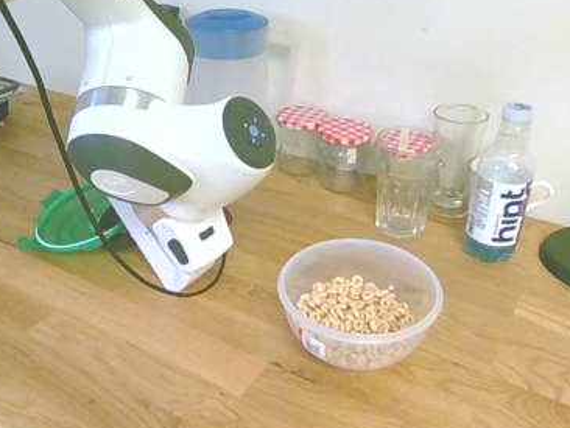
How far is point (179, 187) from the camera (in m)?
0.527
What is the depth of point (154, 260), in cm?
69.1
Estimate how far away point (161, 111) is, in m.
0.506
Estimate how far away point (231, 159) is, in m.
0.510
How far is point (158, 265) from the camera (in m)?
0.691
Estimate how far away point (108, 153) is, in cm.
49.0
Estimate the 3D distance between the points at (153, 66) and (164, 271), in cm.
25.7
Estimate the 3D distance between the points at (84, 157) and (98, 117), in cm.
3.6
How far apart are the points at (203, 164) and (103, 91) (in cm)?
10.3
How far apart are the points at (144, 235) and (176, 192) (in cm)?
17.4
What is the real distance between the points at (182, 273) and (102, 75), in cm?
23.4
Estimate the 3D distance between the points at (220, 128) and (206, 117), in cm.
1.6
